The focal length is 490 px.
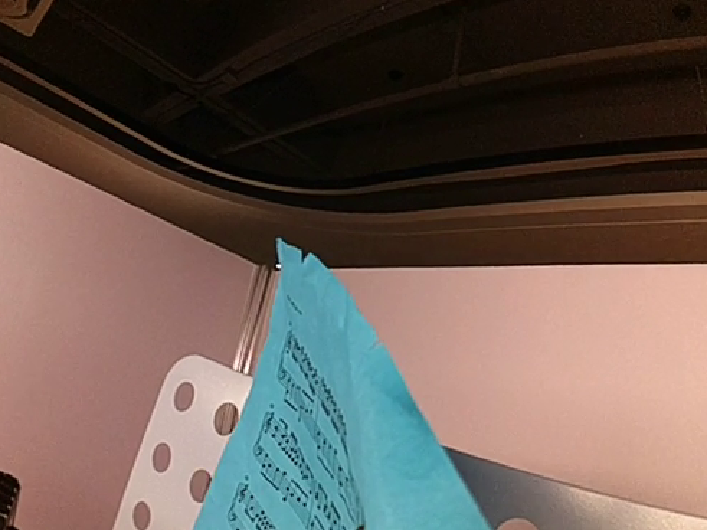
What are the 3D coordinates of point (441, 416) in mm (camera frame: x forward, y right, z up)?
(594, 112, -192)

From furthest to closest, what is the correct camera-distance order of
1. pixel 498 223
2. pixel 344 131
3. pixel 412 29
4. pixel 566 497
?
pixel 344 131 → pixel 498 223 → pixel 412 29 → pixel 566 497

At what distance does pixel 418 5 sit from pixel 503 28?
1.800ft

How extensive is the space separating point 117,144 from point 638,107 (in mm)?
3128

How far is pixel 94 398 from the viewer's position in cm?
68.2

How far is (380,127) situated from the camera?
10.475 feet

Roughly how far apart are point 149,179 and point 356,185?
1538 mm

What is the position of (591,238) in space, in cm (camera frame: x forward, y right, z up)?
(241.7, 127.4, 15.4)

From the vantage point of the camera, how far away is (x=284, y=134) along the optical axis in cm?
294.5

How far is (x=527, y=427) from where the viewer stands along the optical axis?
52.0cm

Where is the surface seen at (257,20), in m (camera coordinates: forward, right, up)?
(2.569, -0.561, 1.420)

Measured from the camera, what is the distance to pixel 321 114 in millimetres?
2843

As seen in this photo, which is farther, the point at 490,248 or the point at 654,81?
the point at 490,248

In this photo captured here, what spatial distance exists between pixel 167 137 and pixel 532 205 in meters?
2.41

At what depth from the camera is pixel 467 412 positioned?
0.57 meters

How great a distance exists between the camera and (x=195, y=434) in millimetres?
276

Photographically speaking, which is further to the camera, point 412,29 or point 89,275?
point 412,29

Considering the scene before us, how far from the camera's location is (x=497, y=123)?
8.408 feet

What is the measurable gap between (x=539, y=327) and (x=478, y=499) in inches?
16.75

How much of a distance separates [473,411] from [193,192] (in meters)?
3.32

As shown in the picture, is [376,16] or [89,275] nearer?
[89,275]

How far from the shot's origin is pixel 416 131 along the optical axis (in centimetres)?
295.8

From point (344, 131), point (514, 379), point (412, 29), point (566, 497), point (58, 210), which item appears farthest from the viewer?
point (344, 131)
